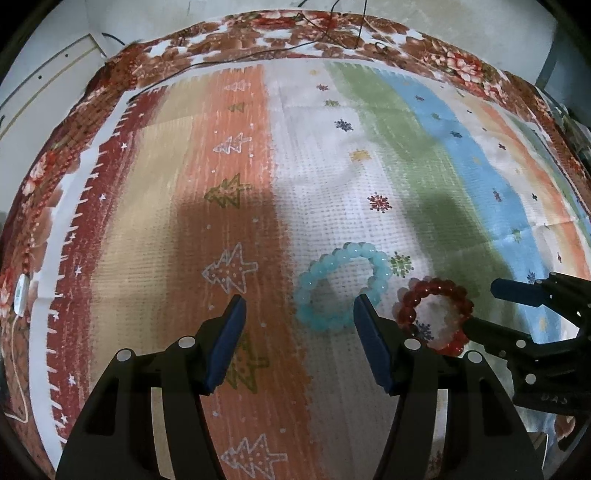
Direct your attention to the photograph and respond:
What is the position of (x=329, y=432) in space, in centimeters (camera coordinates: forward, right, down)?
(10.7, 1.9, 12.0)

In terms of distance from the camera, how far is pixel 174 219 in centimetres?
17.4

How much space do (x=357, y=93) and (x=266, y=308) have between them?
0.327 m

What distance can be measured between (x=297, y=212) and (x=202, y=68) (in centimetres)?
40.9

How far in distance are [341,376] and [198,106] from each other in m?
0.354

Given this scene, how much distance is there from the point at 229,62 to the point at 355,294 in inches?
18.80

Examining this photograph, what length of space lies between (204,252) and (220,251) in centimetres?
1.3

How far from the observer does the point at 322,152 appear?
0.216 metres

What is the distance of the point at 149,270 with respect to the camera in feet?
0.500

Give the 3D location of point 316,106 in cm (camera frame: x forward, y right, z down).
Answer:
(25.7, 2.2, -17.9)

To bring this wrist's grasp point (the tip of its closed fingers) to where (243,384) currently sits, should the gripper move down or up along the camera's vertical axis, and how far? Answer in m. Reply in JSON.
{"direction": "down", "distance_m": 0.054}

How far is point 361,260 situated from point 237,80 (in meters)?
0.343

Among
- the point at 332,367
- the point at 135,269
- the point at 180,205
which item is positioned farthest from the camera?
the point at 180,205

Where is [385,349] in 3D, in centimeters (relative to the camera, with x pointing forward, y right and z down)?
(7.3, 3.2, 3.9)

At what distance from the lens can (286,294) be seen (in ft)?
0.496

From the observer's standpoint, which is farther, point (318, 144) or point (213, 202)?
point (318, 144)

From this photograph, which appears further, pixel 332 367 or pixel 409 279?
pixel 409 279

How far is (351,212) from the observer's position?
18.4cm

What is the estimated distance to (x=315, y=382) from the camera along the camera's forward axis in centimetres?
12.5

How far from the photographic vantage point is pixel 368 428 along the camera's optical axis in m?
0.108

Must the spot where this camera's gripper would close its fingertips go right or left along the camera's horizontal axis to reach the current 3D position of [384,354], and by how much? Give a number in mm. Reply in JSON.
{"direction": "right", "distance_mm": 31}

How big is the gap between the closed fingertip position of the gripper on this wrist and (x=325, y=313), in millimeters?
26

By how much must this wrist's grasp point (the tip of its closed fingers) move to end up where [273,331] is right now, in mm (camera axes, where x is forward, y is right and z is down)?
(9, -16, 22)

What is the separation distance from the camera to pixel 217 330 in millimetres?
85

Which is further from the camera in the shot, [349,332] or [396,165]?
[396,165]

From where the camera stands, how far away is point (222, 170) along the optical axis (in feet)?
0.654

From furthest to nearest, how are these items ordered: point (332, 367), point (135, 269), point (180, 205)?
point (180, 205) > point (135, 269) > point (332, 367)
